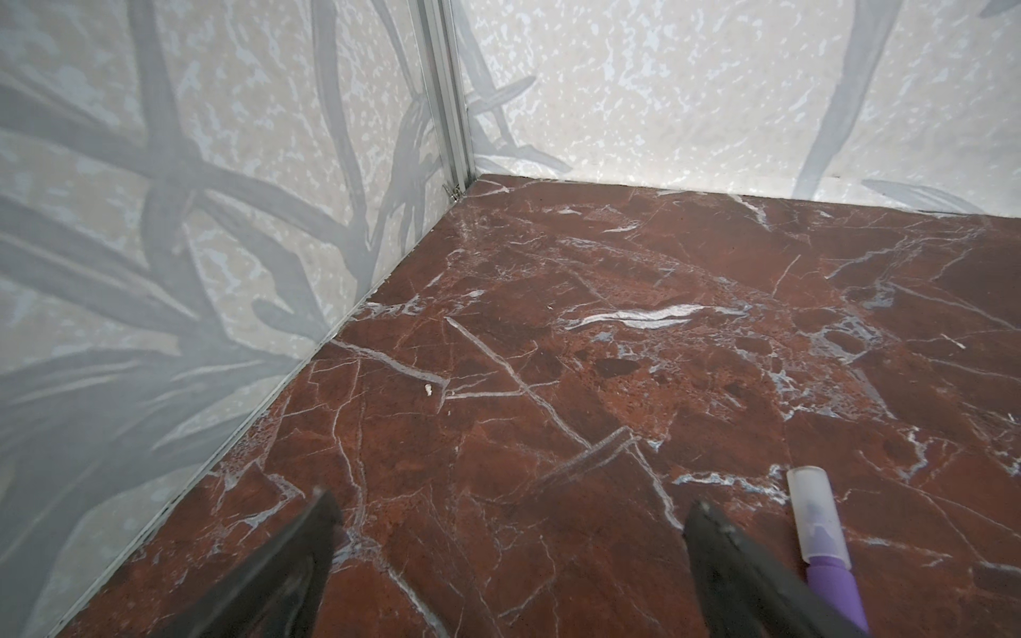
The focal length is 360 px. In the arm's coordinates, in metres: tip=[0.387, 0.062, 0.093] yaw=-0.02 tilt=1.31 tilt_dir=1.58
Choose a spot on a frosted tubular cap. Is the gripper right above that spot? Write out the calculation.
Frosted tubular cap: at (820, 535)
Where the gripper would land: (527, 602)
Offset right in the image: about 0.123 m
Offset up in the image: about 0.015 m
Image right, in the arm's axes = (cos(yaw), sin(yaw)) = (cos(-0.02), sin(-0.02)) = (1.000, -0.020)
Image up, in the arm's axes = (-sin(yaw), cos(yaw)) = (0.020, 1.000)
Move = offset right * image right + offset up * image up = 0.123 * (1.000, -0.020) + 0.015 * (0.020, 1.000) = (0.123, 0.013) m
New position = tip + move = (0.387, 0.062) + (0.123, 0.013) = (0.510, 0.075) m
Distance to move = sqrt(0.123^2 + 0.013^2) = 0.124 m
Lined up (within 0.02 m)? 0.124 >= 0.02, so no
